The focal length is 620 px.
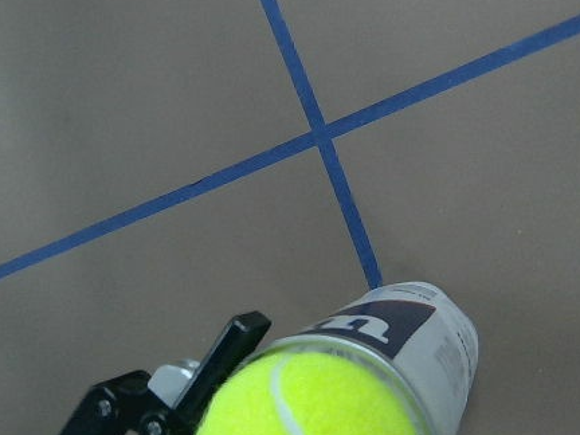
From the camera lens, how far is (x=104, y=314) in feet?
1.476

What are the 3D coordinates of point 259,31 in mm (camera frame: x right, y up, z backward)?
(-20, 125, -414)

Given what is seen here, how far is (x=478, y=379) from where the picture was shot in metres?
0.377

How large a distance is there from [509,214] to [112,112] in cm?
27.9

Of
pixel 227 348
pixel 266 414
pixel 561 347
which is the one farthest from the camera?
pixel 561 347

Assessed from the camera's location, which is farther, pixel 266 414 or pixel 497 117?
pixel 497 117

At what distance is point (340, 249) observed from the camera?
1.314ft

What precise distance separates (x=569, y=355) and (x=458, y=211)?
10.1cm

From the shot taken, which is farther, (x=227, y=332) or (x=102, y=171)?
(x=102, y=171)

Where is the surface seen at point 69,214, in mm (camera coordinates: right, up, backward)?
(-166, 2, -458)

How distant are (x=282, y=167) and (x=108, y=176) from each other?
134 millimetres

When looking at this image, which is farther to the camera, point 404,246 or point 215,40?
point 215,40

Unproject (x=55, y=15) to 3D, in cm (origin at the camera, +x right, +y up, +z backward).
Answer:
(-17.8, 15.4, -45.9)

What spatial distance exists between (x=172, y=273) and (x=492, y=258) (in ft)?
0.690

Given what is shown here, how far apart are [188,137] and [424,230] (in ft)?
0.561

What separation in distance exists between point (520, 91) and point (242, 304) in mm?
218

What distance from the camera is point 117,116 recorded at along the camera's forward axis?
1.462 feet

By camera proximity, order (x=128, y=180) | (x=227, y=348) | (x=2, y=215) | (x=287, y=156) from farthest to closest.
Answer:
(x=2, y=215) → (x=128, y=180) → (x=287, y=156) → (x=227, y=348)

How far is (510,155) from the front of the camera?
0.372 metres

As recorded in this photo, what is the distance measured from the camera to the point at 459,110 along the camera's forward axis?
0.379 meters

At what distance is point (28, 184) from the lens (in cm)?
46.8

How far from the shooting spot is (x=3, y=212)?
47.5 cm

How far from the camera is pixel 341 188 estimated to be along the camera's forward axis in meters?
0.400
